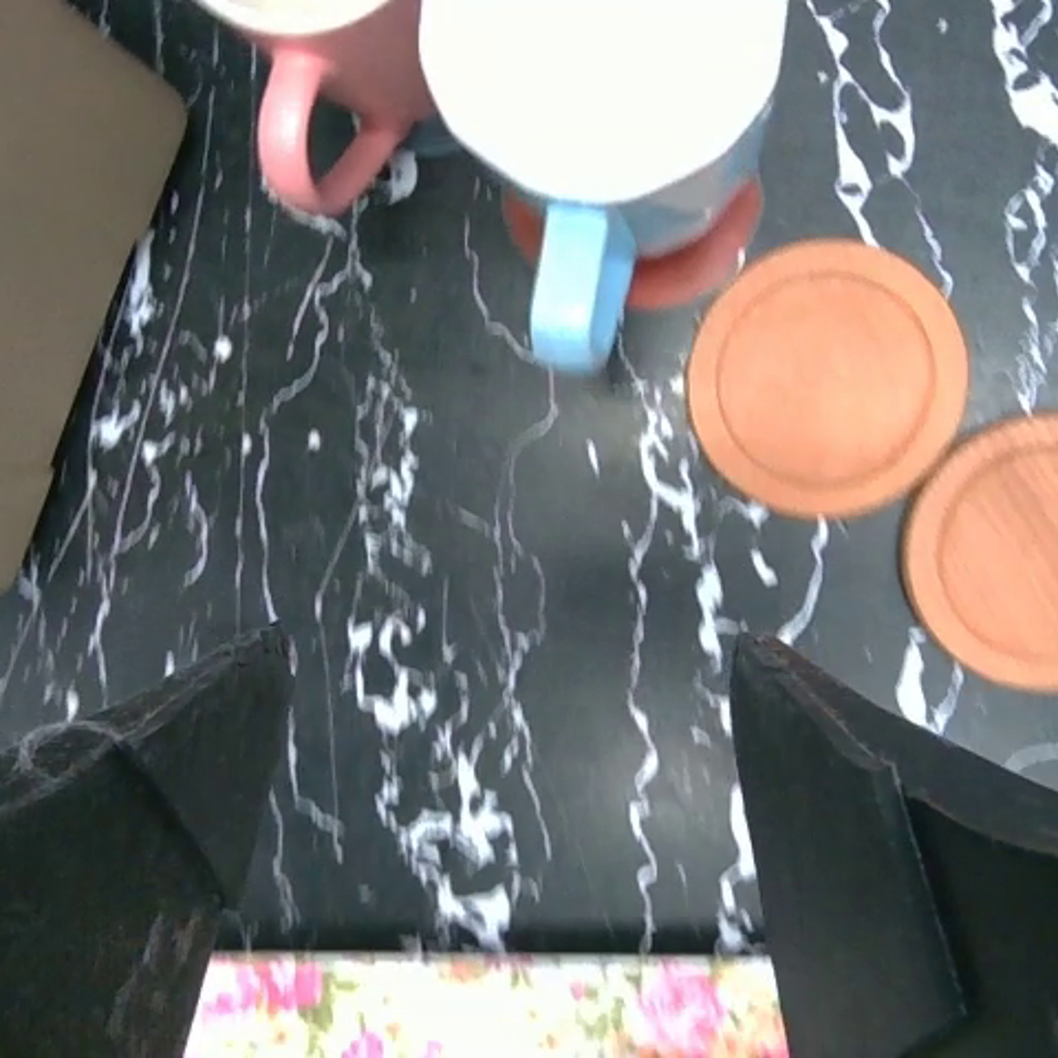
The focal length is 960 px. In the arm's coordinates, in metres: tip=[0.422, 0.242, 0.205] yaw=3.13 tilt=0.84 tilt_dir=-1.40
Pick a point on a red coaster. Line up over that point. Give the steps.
Red coaster: pixel (677, 276)
Going straight down, the gripper lands at: (632, 562)
Offset right in the picture: about 0.016 m
Offset up in the picture: about 0.097 m
Picture right, in the arm's axes = (cos(yaw), sin(yaw)) = (cos(3.13), sin(3.13)) = (-1.000, 0.012)
Picture up, in the arm's axes = (-sin(yaw), cos(yaw)) = (-0.012, -1.000)
Move = offset right * picture right + offset up * picture up = 0.016 * (-1.000, 0.012) + 0.097 * (-0.012, -1.000) = (-0.017, -0.097) m
New position = tip + move = (0.422, 0.242) + (-0.017, -0.097) = (0.405, 0.145) m
Distance to move = sqrt((-0.017)^2 + (-0.097)^2) = 0.098 m
Lined up before the move (within 0.02 m)? 0.098 >= 0.02, so no
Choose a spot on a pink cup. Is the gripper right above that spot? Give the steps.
Pink cup: pixel (353, 67)
Going straight down, the gripper lands at: (632, 562)
Offset right in the picture: about -0.065 m
Offset up in the picture: about 0.137 m
Picture right, in the arm's axes = (cos(yaw), sin(yaw)) = (cos(3.13), sin(3.13)) = (-1.000, 0.012)
Picture up, in the arm's axes = (-sin(yaw), cos(yaw)) = (-0.012, -1.000)
Move = offset right * picture right + offset up * picture up = -0.065 * (-1.000, 0.012) + 0.137 * (-0.012, -1.000) = (0.063, -0.138) m
New position = tip + move = (0.422, 0.242) + (0.063, -0.138) = (0.485, 0.104) m
Distance to move = sqrt(0.063^2 + (-0.138)^2) = 0.152 m
Lined up (within 0.02 m)? 0.152 >= 0.02, so no
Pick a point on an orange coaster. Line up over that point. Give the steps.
Orange coaster: pixel (1054, 545)
Going straight down, the gripper lands at: (632, 562)
Offset right in the picture: about 0.136 m
Offset up in the picture: about 0.007 m
Picture right, in the arm's axes = (cos(yaw), sin(yaw)) = (cos(3.13), sin(3.13)) = (-1.000, 0.012)
Picture up, in the arm's axes = (-sin(yaw), cos(yaw)) = (-0.012, -1.000)
Move = offset right * picture right + offset up * picture up = 0.136 * (-1.000, 0.012) + 0.007 * (-0.012, -1.000) = (-0.136, -0.005) m
New position = tip + move = (0.422, 0.242) + (-0.136, -0.005) = (0.286, 0.237) m
Distance to move = sqrt((-0.136)^2 + (-0.005)^2) = 0.136 m
Lined up before the move (within 0.02 m)? 0.136 >= 0.02, so no
